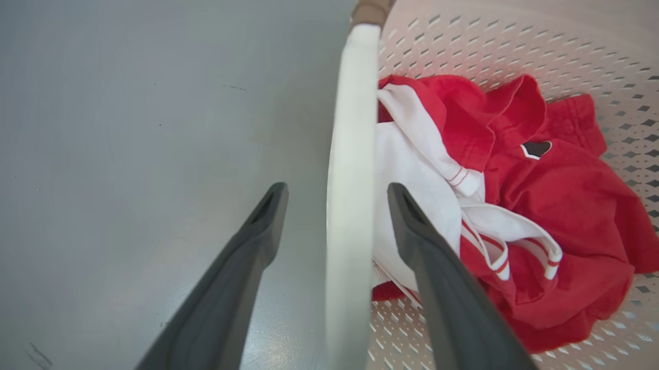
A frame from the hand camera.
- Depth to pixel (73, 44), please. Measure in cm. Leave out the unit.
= 17.3
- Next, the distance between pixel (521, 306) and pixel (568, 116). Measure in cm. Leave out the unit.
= 14.9
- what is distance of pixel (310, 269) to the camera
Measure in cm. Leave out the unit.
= 21.1
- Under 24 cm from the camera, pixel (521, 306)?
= yes
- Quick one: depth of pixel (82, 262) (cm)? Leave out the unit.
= 18.7
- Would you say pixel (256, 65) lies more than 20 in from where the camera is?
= no
